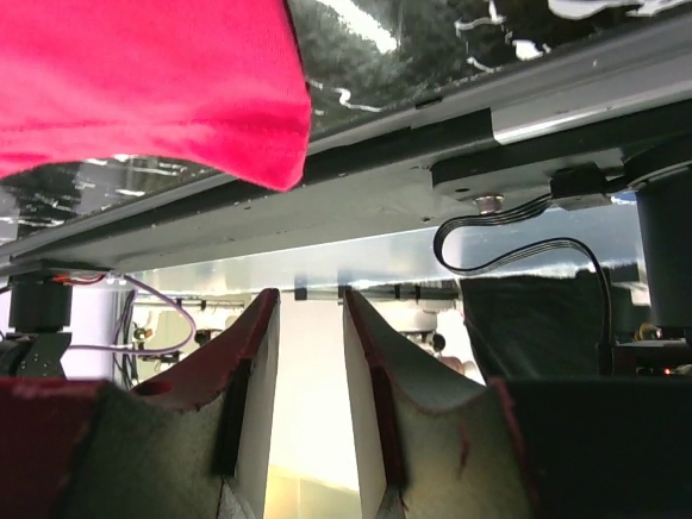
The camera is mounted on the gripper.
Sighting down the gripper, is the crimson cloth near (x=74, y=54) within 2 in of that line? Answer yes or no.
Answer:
No
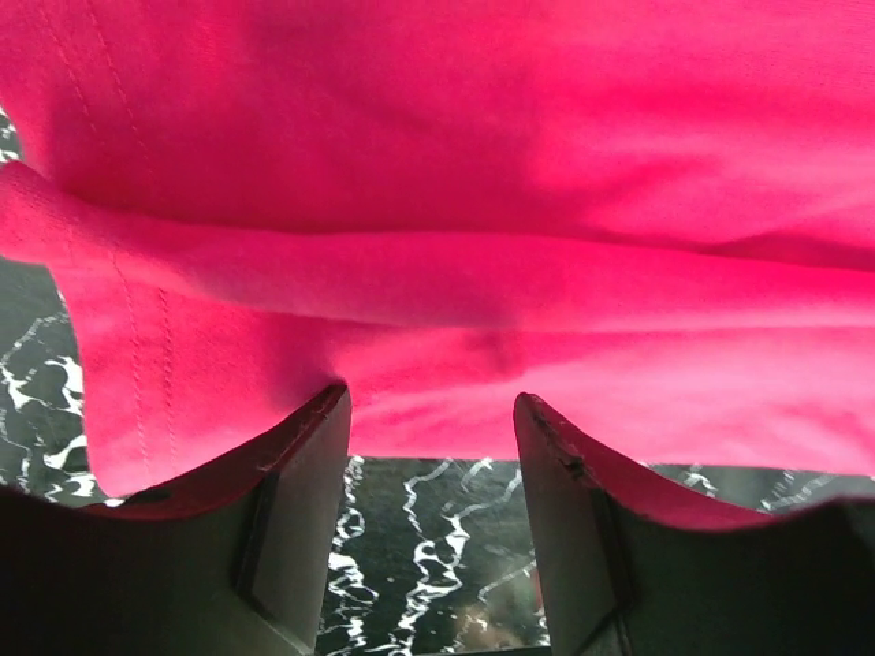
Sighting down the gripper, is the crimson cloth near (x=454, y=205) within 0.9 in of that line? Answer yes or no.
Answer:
No
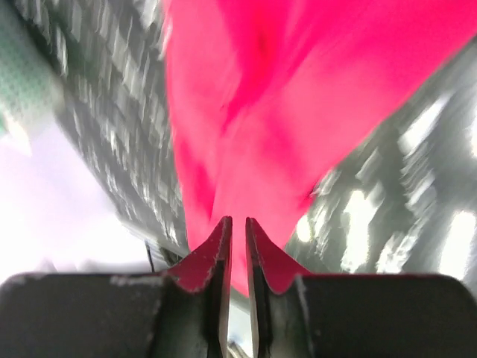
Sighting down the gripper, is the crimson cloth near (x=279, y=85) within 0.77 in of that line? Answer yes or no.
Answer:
No
